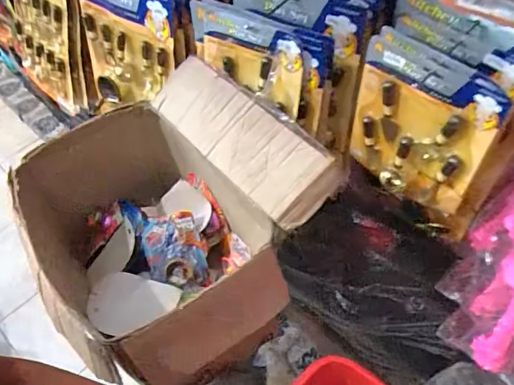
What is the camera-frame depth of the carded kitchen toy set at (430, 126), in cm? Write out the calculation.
Opposite edges: (366, 55), (504, 124)
Physical size across the line of sight ≈ 24.6 cm
Apparent size = sqrt((504 - 366)^2 + (124 - 55)^2) = 154 px
Focal length ≈ 440 px
Distance = focal length * physical size / apparent size = 440 * 24.6 / 154 = 70.3 cm
